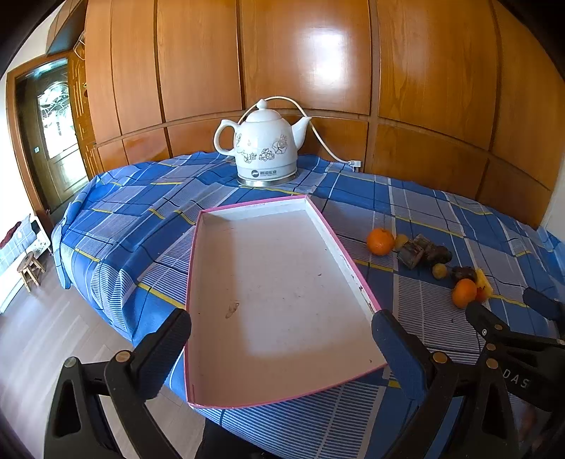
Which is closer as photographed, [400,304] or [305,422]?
[305,422]

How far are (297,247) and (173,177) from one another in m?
0.50

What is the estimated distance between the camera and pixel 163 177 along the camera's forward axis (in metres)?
0.61

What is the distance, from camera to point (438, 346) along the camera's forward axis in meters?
0.18

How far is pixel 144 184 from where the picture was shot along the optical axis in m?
0.58

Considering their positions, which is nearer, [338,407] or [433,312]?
[338,407]

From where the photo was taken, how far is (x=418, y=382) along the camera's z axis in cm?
5.6

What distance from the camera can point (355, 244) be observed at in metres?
0.32

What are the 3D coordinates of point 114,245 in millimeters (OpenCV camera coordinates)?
(-307, -2, 316)

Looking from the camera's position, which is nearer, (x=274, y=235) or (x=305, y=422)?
(x=305, y=422)

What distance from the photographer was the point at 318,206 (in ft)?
1.31

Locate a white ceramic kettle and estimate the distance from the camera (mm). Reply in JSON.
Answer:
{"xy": [264, 148], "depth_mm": 429}

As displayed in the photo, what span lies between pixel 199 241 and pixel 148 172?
0.57 meters

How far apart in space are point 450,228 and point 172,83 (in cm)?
97.2

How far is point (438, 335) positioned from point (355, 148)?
525 millimetres

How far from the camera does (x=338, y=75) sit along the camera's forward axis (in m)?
0.43

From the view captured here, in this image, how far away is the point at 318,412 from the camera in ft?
0.49

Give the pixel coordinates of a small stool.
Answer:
(30, 270)

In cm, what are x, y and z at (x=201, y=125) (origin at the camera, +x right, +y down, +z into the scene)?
(-28.7, -43.5, 65.8)
